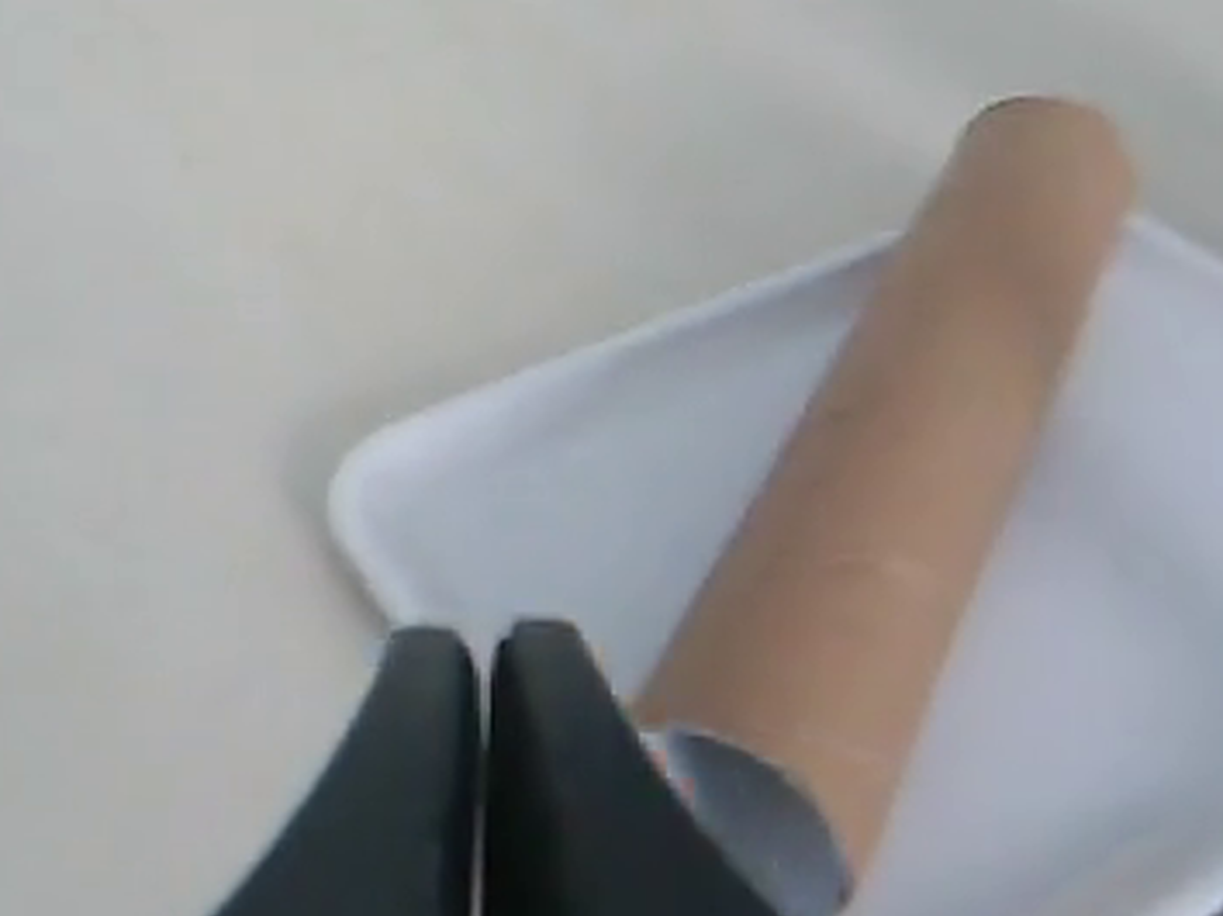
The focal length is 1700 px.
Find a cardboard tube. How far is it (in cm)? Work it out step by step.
Position in the image: (803, 658)
Edges: (780, 451), (995, 537)
Apparent size = √((995 − 780)² + (537 − 451)²) = 232 px
Real size ≈ 4.7 cm
Distance from the camera = focal length × real size ÷ apparent size = 1700 × 4.7 ÷ 232 = 34.4 cm
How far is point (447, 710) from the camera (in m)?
0.101
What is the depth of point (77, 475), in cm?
42.0
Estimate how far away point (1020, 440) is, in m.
0.378
